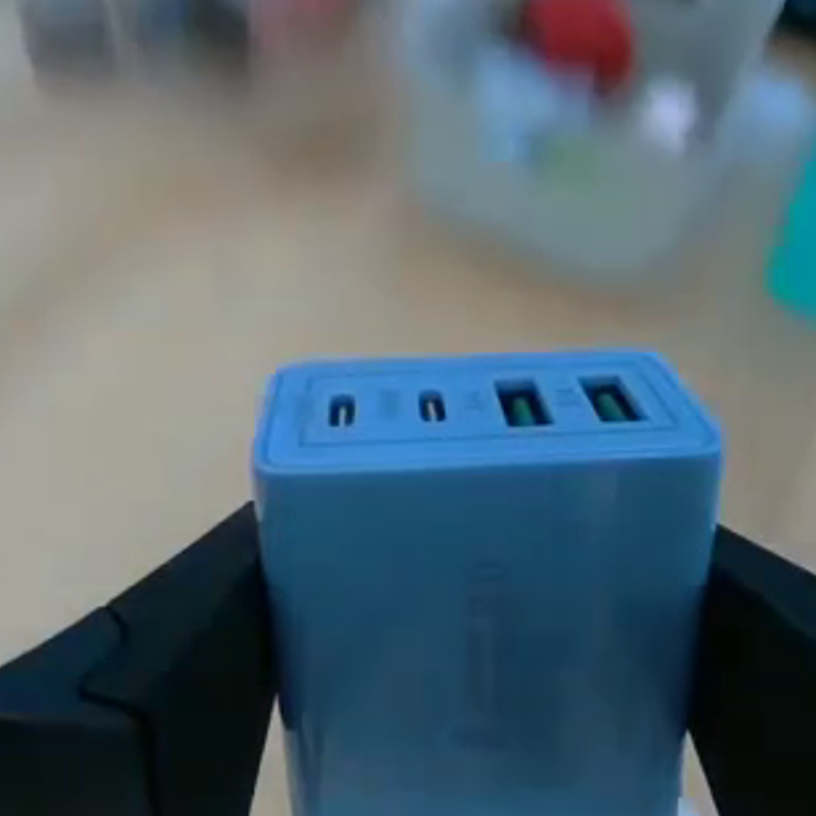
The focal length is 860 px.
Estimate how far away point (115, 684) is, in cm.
6.1
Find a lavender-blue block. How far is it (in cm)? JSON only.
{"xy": [488, 570], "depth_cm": 8.2}
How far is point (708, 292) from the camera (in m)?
0.392
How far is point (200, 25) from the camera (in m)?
0.462
